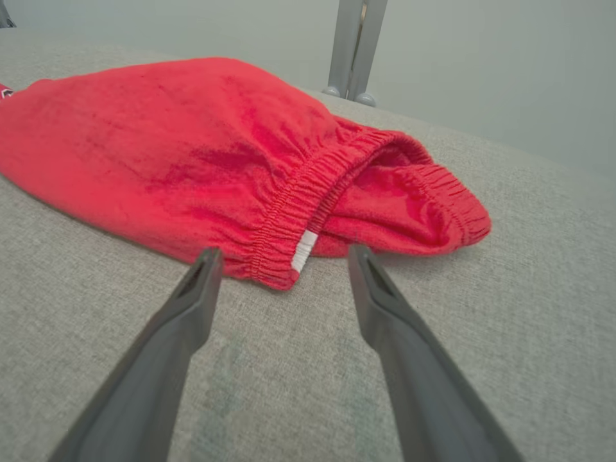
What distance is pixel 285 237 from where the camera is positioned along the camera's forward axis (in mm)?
141

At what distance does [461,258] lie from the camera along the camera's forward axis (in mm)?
181

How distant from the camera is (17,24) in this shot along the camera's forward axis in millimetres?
781

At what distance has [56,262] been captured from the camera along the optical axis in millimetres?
147

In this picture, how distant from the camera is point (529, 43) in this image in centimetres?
46.1

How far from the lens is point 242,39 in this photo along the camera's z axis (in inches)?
23.63

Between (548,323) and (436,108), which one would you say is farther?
(436,108)

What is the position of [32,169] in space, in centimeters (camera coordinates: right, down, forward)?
(-16.0, -3.6, 16.5)

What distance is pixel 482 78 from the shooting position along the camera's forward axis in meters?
0.513

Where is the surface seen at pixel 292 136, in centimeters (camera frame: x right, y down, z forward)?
(-0.7, -4.6, 15.3)

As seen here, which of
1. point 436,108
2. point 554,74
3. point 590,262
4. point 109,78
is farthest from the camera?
point 436,108

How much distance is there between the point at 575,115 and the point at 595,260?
425 millimetres

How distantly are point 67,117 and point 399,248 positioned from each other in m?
0.195

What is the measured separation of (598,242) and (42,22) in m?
1.181

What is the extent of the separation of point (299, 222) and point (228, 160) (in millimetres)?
47

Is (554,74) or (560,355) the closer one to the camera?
(560,355)

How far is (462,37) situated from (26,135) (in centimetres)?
55.5

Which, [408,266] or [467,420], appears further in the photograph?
[408,266]

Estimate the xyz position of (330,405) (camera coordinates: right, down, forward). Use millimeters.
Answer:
(9, 68, 124)

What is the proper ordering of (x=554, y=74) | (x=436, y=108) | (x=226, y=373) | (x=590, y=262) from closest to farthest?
1. (x=226, y=373)
2. (x=590, y=262)
3. (x=554, y=74)
4. (x=436, y=108)

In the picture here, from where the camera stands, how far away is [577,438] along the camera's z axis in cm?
12.9

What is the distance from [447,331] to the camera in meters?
0.151

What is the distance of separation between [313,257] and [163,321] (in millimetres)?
102
